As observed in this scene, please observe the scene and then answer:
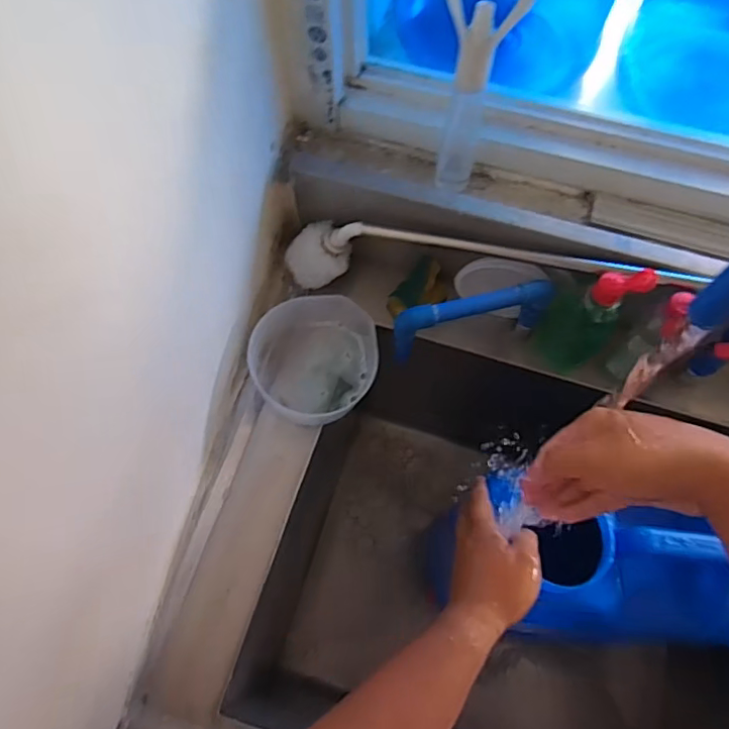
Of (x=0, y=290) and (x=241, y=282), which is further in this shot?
(x=241, y=282)

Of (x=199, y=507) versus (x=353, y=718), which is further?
(x=199, y=507)

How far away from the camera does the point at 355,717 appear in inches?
17.00

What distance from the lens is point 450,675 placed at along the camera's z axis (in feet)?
1.543

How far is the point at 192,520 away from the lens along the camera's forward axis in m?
0.616

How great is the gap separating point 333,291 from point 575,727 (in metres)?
0.845

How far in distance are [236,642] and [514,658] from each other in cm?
52.5

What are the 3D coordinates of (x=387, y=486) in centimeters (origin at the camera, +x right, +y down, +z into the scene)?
(4.1, 21.9, 102.0)

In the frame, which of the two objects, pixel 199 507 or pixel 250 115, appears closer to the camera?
pixel 250 115

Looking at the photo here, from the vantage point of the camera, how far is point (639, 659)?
88.7 centimetres

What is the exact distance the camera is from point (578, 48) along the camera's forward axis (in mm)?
715

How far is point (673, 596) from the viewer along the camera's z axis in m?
0.664

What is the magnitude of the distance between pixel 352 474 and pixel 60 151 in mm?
778

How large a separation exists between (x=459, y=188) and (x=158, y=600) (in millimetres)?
552

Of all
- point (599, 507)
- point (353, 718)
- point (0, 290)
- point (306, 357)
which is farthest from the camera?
point (306, 357)

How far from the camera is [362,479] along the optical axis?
3.362 ft

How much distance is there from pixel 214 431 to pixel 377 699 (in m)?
0.332

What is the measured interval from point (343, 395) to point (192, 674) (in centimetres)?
33.3

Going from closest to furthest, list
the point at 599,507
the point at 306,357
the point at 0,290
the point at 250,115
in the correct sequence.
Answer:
the point at 0,290
the point at 599,507
the point at 250,115
the point at 306,357

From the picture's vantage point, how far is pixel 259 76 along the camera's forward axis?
54.5cm

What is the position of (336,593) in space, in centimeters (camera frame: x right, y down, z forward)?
(-4.7, 38.6, 95.6)

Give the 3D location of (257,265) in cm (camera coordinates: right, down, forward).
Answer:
(-12.9, -12.0, 68.4)

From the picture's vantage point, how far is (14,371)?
0.351m
